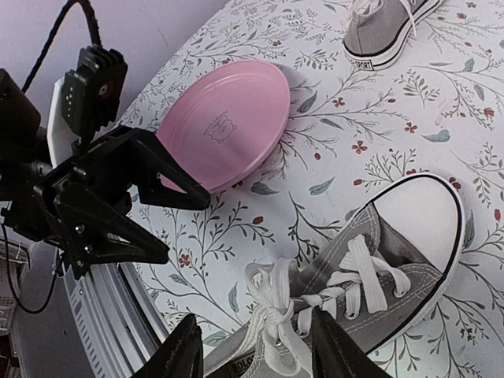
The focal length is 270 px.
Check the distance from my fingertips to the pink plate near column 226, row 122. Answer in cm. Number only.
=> 27.3
